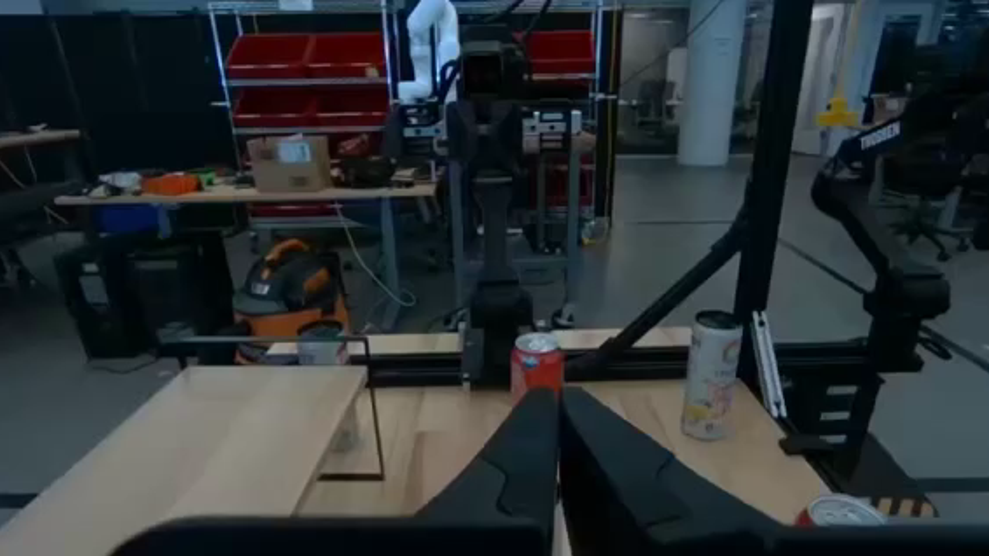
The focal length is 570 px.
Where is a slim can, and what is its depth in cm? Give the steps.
Pixel: (715, 331)
Endpoints: (702, 437), (719, 312)
Span in the image = sqrt((719 - 702)^2 + (437 - 312)^2) = 126 px
Physical span ≈ 15.8 cm
Distance from the camera = focal length * physical span / span in the image = 570 * 15.8 / 126 = 71.5 cm
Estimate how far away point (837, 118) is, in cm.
157.4
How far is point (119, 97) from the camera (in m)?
3.752
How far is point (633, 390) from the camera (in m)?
0.829
